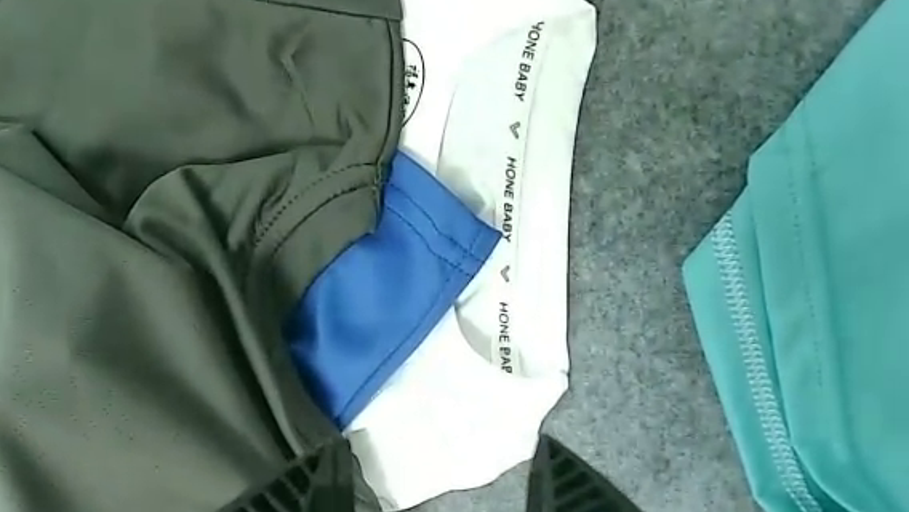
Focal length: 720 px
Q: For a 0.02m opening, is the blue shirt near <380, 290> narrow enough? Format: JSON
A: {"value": false}
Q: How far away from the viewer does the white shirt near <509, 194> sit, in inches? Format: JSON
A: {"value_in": 9.6}
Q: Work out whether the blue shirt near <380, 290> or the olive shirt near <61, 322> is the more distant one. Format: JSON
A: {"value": "blue shirt"}
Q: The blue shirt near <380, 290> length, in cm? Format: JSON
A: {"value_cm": 8.0}
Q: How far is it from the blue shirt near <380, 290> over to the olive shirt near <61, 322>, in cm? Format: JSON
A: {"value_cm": 9.8}
